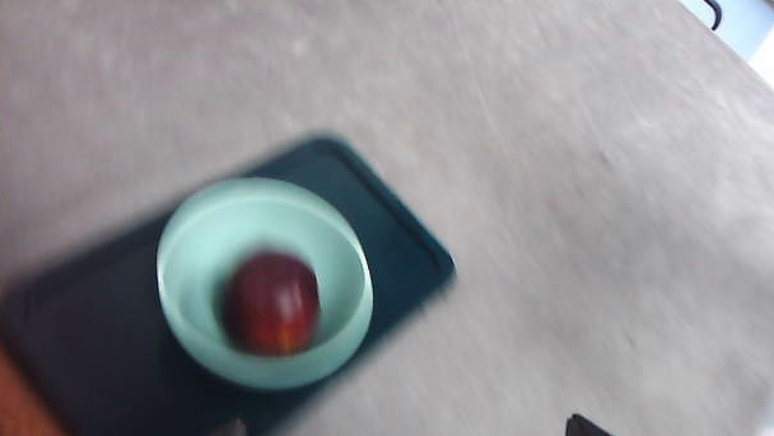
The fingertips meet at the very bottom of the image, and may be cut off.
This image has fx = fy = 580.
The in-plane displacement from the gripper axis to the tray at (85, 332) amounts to 0.192 metres to the left and 0.070 metres down.
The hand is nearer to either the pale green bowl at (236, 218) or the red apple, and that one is the red apple.
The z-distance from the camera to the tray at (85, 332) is 0.345 metres.
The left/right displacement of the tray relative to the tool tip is 0.192 metres to the left.
